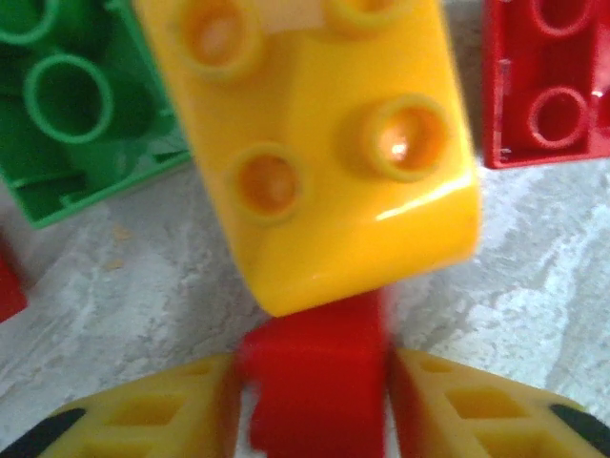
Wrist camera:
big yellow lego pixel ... (324, 143)
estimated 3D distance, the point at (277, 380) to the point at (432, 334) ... 4.1 cm.
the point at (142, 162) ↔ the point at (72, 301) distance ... 3.9 cm.
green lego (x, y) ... (76, 105)
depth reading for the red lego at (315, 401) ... 7.4 cm.
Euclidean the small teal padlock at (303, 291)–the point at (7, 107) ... Small teal padlock not found.
